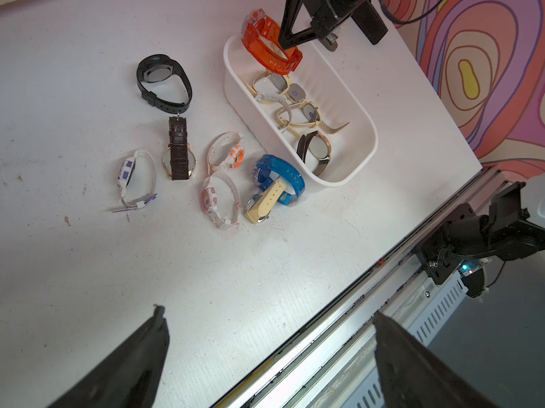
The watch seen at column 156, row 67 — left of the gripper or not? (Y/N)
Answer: Y
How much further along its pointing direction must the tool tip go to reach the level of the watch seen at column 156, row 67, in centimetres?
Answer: approximately 26.8 cm
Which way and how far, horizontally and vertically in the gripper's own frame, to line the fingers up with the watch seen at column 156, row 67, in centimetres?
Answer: left 14.1 cm, up 9.9 cm
